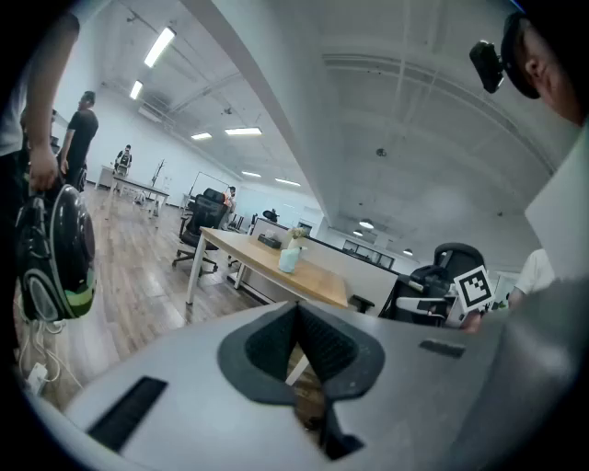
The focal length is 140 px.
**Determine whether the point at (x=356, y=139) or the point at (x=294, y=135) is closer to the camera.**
the point at (x=294, y=135)

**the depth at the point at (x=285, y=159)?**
464 centimeters

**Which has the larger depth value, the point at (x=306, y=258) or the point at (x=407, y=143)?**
the point at (x=407, y=143)

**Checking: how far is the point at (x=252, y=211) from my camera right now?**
598 centimeters

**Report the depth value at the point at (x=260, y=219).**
178 centimeters

